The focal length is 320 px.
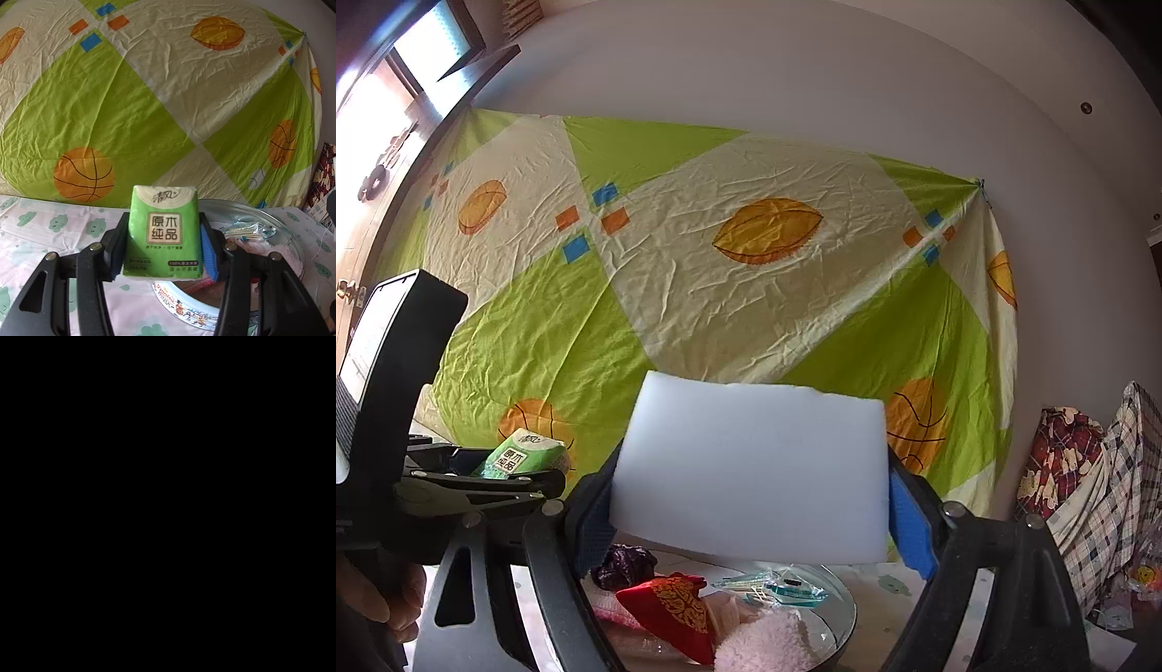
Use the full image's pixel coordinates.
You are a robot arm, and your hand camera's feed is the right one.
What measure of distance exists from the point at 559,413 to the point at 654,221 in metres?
0.308

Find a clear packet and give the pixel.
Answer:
(780,585)

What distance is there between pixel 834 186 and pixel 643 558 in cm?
56.3

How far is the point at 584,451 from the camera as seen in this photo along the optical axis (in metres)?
0.387

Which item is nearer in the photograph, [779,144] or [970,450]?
[970,450]

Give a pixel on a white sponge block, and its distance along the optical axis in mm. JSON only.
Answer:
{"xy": [750, 465], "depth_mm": 90}

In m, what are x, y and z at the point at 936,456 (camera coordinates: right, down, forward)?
(0.293, 0.159, 0.428)

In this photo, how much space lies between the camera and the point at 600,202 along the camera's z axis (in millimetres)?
418

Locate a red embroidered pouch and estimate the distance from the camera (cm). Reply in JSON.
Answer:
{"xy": [672, 605], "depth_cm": 17.1}

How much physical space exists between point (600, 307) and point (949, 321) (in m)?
0.544

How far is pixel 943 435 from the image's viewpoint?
43.2 centimetres

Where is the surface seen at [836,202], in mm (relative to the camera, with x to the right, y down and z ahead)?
(135, -246, 457)

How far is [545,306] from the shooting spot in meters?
0.390

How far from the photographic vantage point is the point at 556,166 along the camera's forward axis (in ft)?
1.380

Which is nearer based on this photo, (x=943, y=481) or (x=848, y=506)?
(x=848, y=506)

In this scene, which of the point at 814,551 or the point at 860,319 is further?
the point at 860,319

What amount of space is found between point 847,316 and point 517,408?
502mm

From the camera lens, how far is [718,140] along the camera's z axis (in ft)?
1.494

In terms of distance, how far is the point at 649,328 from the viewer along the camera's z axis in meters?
0.402

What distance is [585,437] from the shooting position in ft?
1.263
